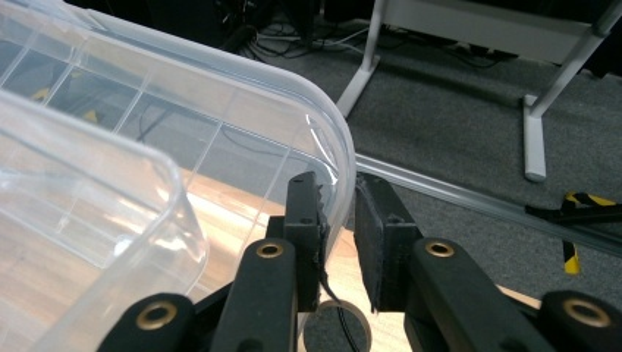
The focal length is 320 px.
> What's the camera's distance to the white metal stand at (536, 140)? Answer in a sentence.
The depth is 1.248m.
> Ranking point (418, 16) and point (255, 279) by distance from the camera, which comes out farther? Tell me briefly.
Point (418, 16).
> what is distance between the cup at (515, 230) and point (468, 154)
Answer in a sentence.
The camera can't see the cup from here.
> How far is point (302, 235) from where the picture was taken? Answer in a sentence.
The depth is 0.079m.
